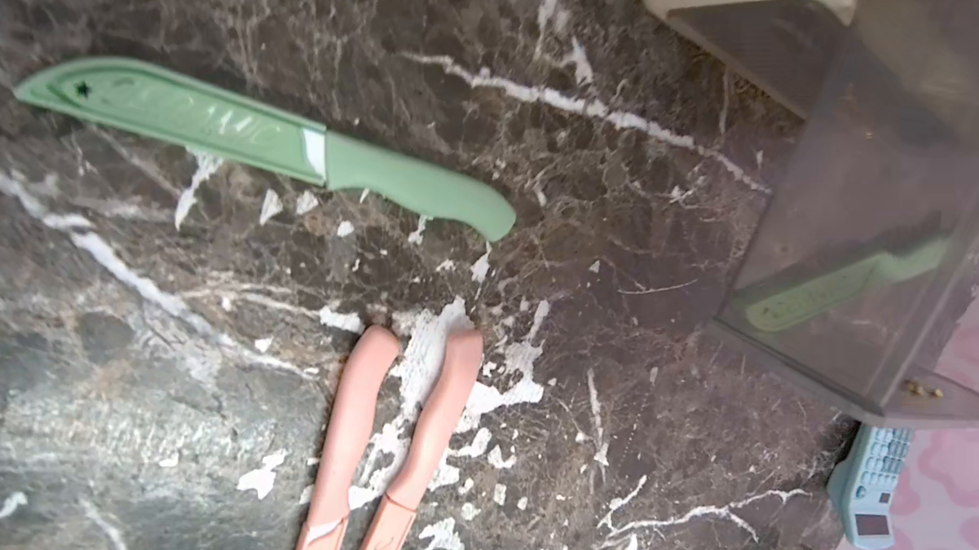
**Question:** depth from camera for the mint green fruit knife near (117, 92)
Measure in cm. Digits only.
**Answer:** 15.8

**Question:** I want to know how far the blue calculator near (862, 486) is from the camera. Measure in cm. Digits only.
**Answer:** 53.6

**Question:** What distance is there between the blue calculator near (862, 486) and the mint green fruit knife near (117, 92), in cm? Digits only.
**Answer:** 65.8

